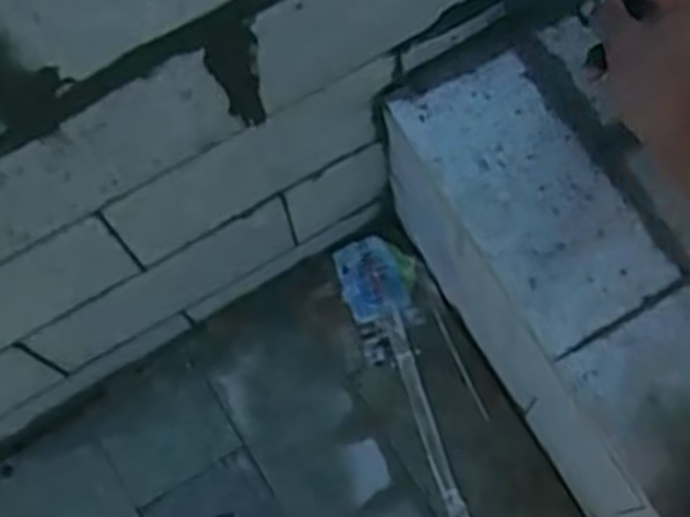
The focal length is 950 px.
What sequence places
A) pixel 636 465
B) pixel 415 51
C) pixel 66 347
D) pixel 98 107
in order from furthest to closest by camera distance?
1. pixel 66 347
2. pixel 415 51
3. pixel 636 465
4. pixel 98 107

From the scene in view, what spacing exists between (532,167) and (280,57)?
175 millimetres

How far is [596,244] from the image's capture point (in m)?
0.581

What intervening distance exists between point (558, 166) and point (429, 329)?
0.229m

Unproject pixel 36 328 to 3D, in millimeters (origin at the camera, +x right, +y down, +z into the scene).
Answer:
(-202, 49, 644)

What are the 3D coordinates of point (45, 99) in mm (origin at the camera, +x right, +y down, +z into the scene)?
(-133, -69, 450)

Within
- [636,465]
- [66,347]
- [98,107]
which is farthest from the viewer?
[66,347]

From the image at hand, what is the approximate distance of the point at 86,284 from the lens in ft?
2.064

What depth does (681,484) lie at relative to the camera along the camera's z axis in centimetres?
52.8

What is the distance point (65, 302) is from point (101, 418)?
19.0 cm

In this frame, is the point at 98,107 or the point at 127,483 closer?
the point at 98,107

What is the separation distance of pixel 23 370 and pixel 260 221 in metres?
0.199

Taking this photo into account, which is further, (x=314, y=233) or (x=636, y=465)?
(x=314, y=233)

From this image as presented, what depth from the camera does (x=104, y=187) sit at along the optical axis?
0.543 m

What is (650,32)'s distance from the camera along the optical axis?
0.504 metres

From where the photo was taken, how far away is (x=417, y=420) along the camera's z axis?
765mm

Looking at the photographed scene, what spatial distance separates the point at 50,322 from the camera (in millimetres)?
647

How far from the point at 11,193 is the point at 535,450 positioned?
444mm

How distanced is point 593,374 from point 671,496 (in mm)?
83

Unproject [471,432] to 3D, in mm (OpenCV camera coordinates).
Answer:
(103, 142, 758)

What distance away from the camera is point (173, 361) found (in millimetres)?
799

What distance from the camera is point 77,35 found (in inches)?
16.83
